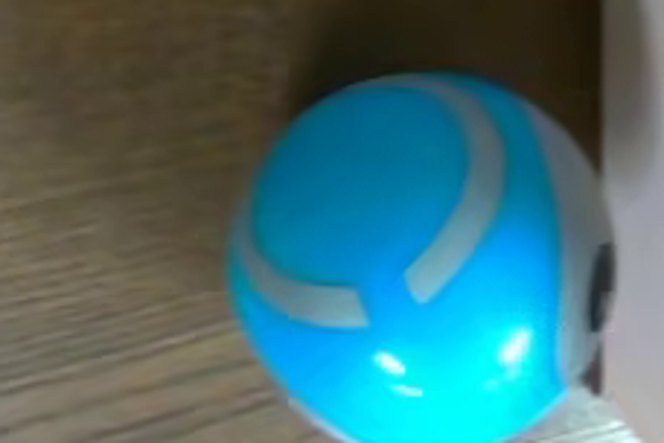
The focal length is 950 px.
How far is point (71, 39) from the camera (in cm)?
15.4
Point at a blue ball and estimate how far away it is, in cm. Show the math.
Position in the image: (420, 240)
Opposite edges: (347, 442), (500, 92)
Apparent size = sqrt((500 - 347)^2 + (442 - 92)^2) = 382 px
Physical size: about 5.5 cm
Depth = focal length * physical size / apparent size = 950 * 5.5 / 382 = 13.7 cm
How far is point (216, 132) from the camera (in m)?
0.166
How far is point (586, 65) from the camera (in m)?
0.182
